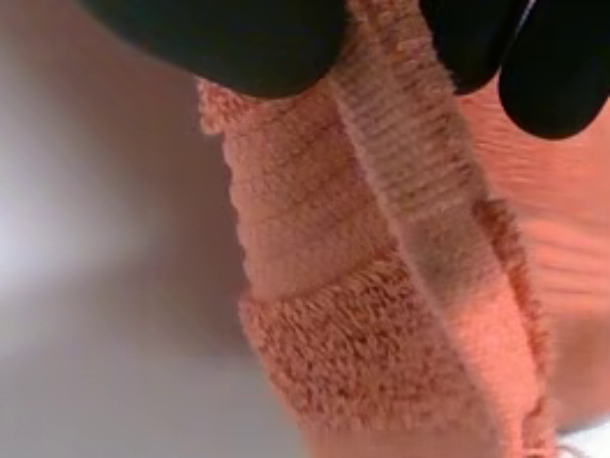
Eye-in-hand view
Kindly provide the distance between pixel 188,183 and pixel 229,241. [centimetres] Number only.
2.1

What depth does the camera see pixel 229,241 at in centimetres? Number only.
27.3

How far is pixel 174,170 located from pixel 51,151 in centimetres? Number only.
3.6

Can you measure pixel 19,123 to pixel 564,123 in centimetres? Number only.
16.2

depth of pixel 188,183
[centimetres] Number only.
27.2

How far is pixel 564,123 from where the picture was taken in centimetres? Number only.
13.1

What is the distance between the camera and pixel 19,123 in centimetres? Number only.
24.8

